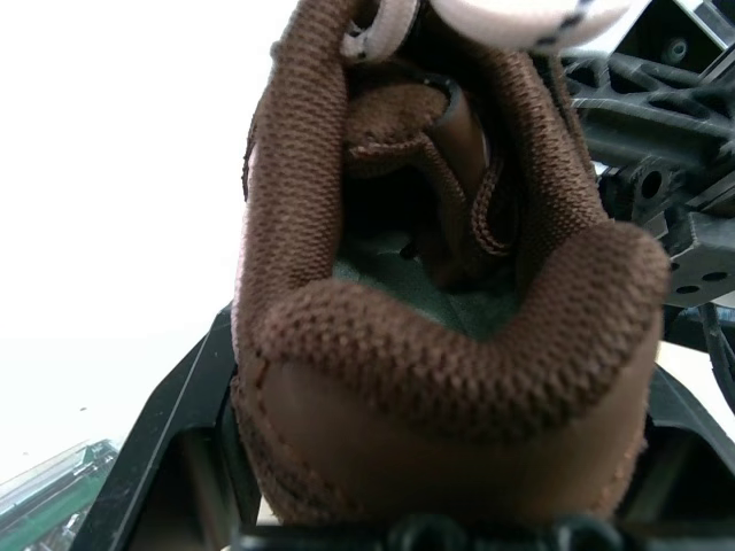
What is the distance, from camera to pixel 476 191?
68mm

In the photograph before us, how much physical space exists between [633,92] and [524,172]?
0.050m

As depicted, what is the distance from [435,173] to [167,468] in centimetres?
5.6

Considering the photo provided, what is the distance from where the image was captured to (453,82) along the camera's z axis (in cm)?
6.2

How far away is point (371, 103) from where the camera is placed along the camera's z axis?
0.062 m

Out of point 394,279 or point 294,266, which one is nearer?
point 294,266

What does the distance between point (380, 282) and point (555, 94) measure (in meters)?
0.040

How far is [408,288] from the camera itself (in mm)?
81

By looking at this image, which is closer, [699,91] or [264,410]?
[264,410]

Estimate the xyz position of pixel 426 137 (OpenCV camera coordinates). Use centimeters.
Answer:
(0.8, -1.9, 6.2)

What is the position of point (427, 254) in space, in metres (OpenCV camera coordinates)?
(0.011, -0.004, 0.080)

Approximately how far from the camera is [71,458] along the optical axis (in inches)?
14.87

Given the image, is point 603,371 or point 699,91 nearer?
point 603,371

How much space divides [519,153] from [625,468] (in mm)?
46

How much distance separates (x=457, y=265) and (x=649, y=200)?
61 millimetres

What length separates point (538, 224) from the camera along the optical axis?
0.066 metres

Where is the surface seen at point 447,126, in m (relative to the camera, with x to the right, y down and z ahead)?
(0.011, -0.021, 0.062)

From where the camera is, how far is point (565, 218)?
6.3 cm

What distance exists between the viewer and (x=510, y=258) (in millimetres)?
73

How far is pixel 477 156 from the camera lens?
65 mm

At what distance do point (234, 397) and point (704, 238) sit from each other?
10.4 cm
